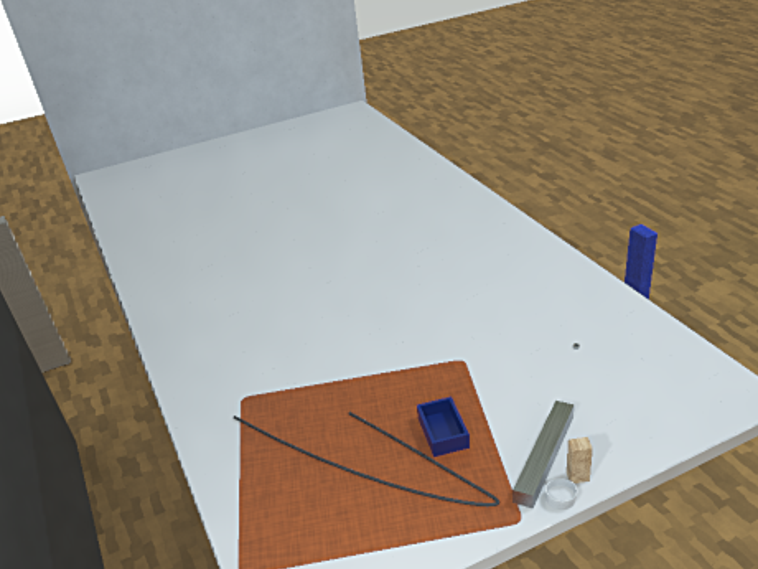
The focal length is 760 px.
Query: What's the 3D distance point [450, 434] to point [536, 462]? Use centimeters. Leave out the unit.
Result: 13.8
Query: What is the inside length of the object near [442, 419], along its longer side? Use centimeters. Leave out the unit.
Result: 7.3
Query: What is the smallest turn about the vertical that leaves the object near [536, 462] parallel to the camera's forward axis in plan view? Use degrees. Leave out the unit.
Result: 31
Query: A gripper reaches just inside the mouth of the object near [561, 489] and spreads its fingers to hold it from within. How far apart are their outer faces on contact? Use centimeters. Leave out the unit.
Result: 3.7
